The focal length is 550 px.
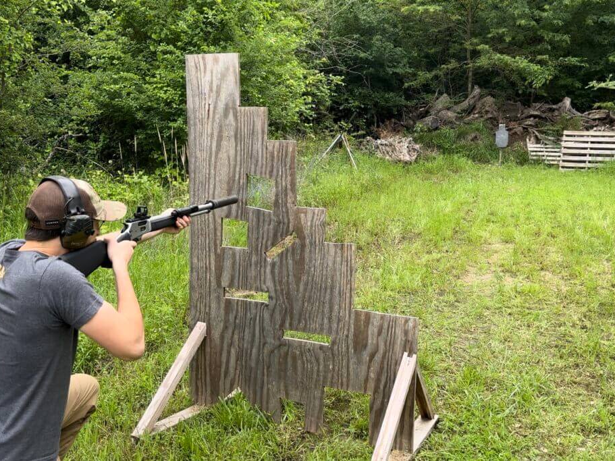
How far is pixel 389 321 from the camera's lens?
269cm

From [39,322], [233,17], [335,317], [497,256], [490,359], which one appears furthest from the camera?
[233,17]

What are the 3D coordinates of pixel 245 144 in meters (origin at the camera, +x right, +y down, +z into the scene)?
(-0.32, -0.44, 2.84)

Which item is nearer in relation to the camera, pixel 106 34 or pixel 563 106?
pixel 106 34

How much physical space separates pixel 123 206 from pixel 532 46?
17.0 meters

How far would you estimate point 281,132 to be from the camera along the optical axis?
1005 cm

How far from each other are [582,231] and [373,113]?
38.1 ft

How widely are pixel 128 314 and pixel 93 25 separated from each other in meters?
7.77

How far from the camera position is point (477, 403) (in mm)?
3285

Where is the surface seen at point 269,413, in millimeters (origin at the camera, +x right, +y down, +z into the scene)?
(-213, 1013, 3051)

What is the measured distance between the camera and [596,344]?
392cm

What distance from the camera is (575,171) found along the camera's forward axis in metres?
12.2

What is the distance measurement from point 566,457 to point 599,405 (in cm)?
58

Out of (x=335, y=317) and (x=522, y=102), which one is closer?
(x=335, y=317)

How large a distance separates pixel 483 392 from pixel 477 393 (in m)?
0.06

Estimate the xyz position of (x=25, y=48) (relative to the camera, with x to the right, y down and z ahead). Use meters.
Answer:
(-3.32, -2.14, 6.45)

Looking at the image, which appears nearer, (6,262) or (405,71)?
(6,262)

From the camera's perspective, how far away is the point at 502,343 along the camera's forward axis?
4.04 m

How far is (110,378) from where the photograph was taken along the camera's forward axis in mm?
3357

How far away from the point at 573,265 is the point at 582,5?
1328cm

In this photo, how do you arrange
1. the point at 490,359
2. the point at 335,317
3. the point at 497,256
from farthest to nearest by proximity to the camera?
1. the point at 497,256
2. the point at 490,359
3. the point at 335,317

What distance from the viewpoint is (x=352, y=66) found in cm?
1658

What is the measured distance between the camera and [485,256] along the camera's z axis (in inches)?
230
